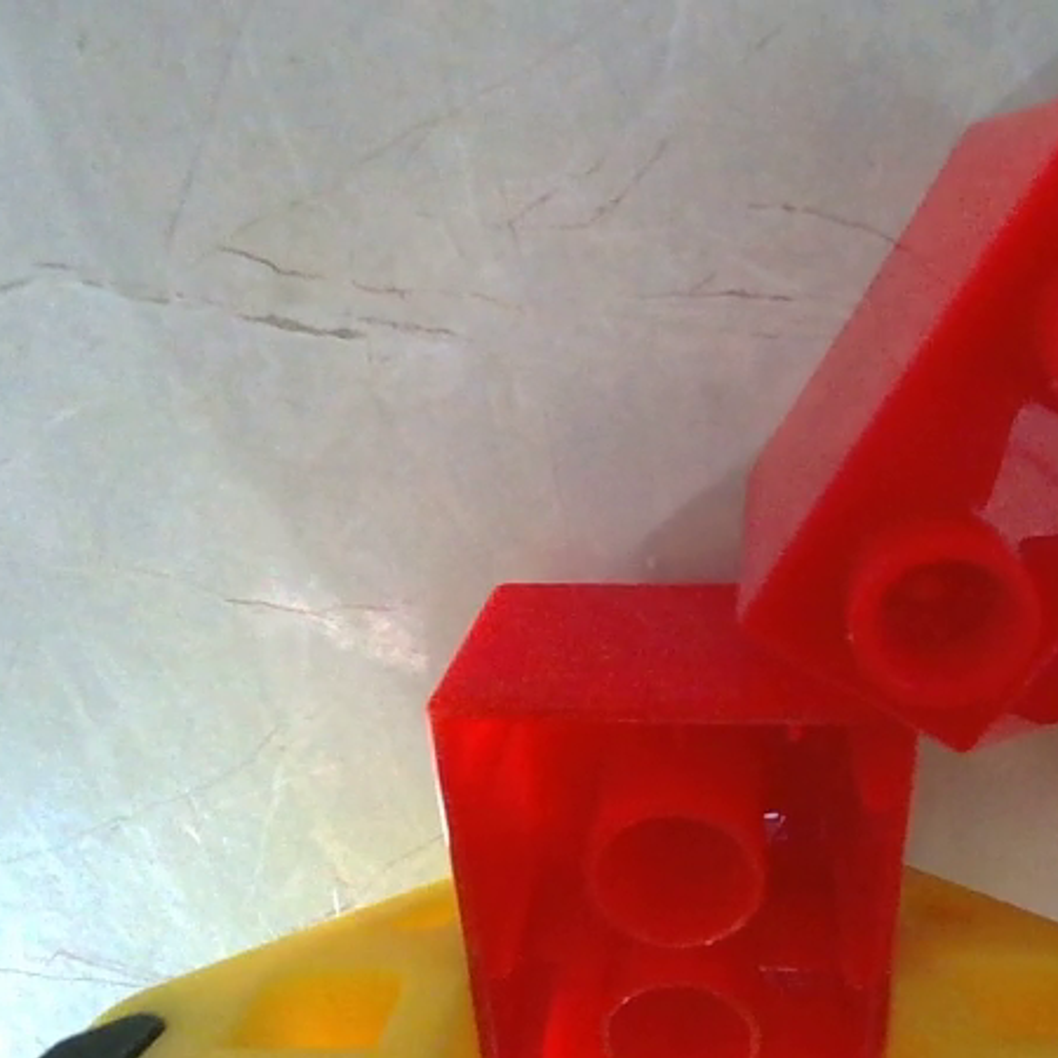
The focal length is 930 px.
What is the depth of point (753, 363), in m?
0.074
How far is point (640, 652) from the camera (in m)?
0.067
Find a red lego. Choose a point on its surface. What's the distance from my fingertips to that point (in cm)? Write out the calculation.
Where the fingertips would meet: at (678, 915), depth ≈ 9.3 cm
Red lego: at (678, 812), depth ≈ 6.2 cm
Ahead = object depth - fingertip depth = 6.2 - 9.3 = -3.1 cm
Right of the fingertips ≈ -0.1 cm
Down from the fingertips ≈ -1.9 cm
Total distance = √(ahead² + right² + down²) = √((-3.1)² + (-0.1)² + (-1.9)²) = 3.6 cm
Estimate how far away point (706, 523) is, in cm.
8.0
